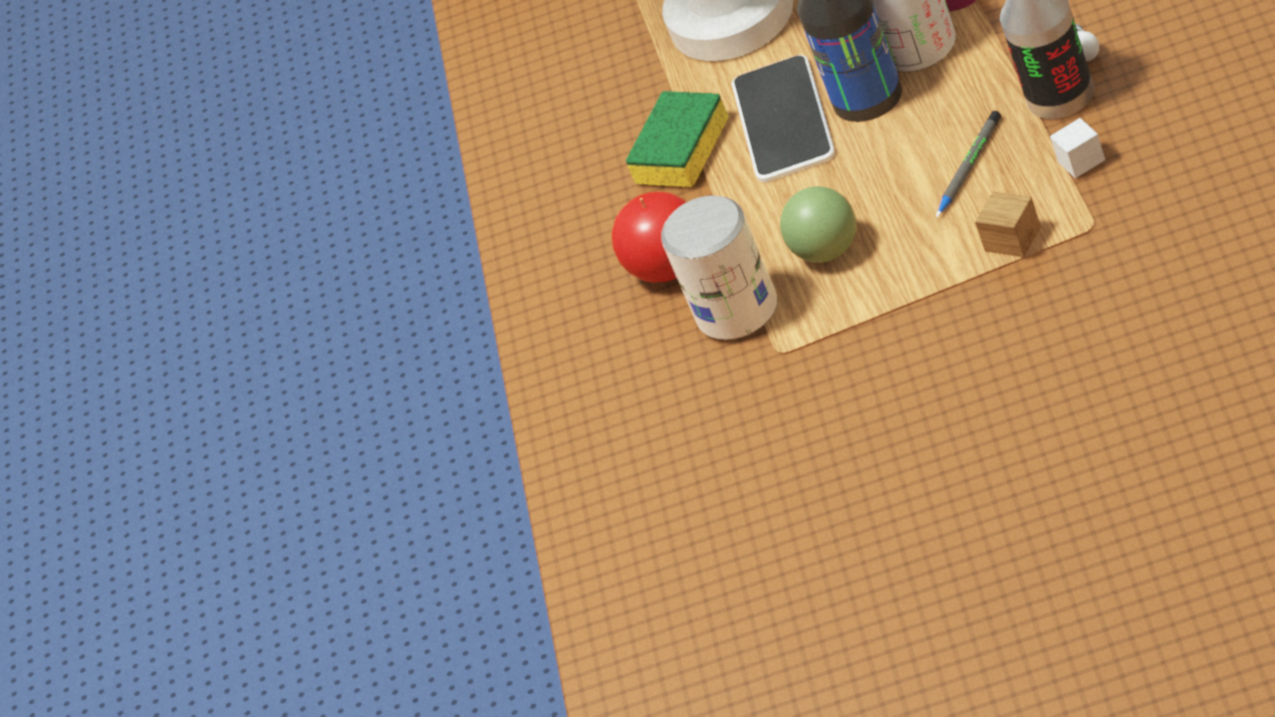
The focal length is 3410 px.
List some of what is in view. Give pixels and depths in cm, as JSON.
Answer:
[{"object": "pen", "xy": [969, 160], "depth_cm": 300.8}, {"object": "ball", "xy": [818, 224], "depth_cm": 294.3}]

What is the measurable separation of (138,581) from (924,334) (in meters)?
1.657

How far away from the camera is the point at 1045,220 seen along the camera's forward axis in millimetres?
2940

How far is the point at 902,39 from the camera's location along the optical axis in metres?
3.097

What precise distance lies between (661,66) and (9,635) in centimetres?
144.9

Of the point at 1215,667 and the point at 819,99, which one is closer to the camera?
the point at 1215,667

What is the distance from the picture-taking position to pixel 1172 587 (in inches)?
103.20

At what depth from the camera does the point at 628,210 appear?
301.0 centimetres

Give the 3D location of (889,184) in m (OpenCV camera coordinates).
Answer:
(0.223, -0.154, 3.034)

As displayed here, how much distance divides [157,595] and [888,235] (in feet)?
5.091

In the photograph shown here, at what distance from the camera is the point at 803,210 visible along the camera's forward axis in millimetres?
2948

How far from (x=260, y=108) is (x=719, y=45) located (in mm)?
1778

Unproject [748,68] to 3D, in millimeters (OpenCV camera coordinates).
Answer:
(104, -273, 3207)

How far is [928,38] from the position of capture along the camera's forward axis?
3.101 m

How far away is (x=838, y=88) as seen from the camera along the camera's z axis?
3080 millimetres

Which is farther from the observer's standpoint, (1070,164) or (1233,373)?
(1070,164)

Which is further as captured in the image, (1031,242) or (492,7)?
(492,7)

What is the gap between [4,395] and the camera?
4.608m
